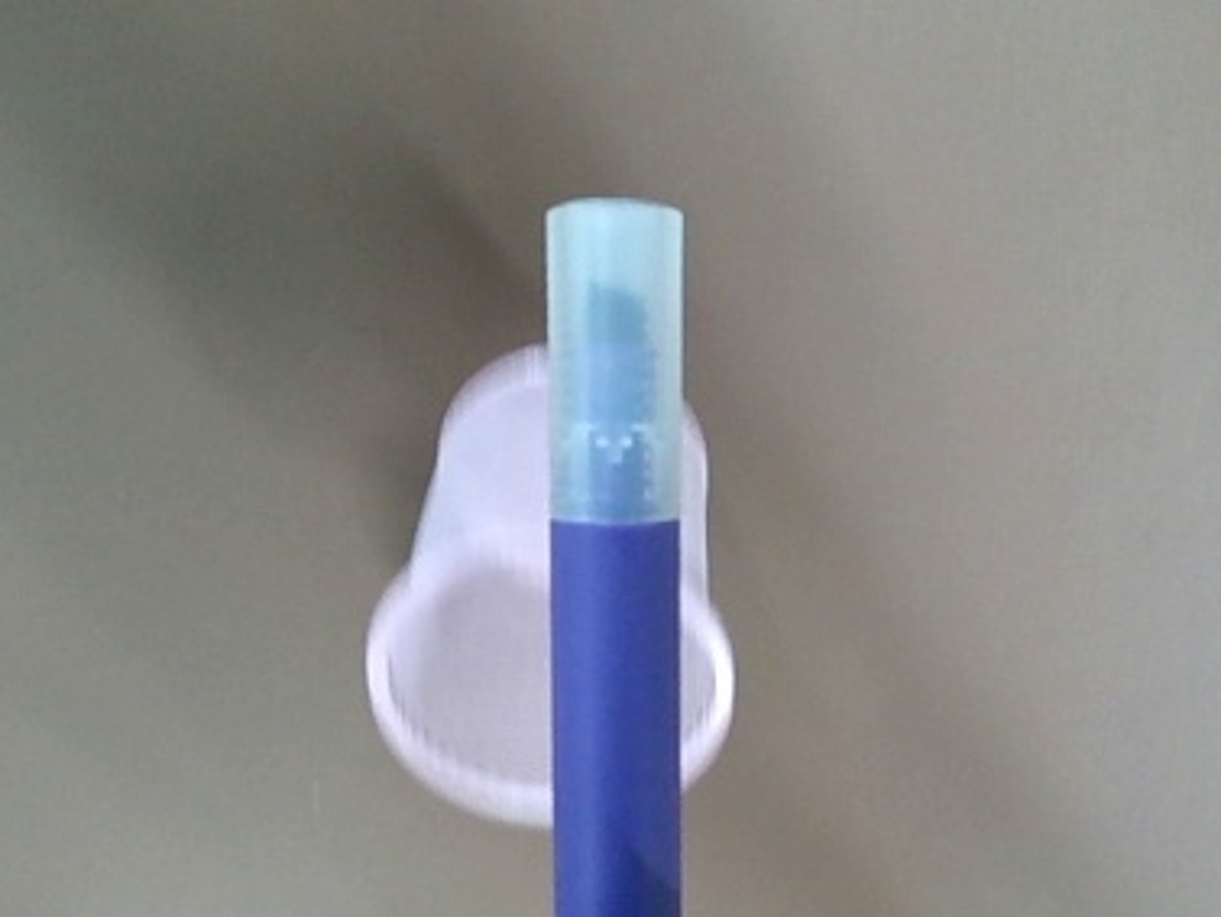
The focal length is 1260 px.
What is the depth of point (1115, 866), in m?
0.502
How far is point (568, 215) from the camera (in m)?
0.136
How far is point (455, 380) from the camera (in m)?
0.368
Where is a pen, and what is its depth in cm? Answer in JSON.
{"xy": [613, 254], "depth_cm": 13.6}
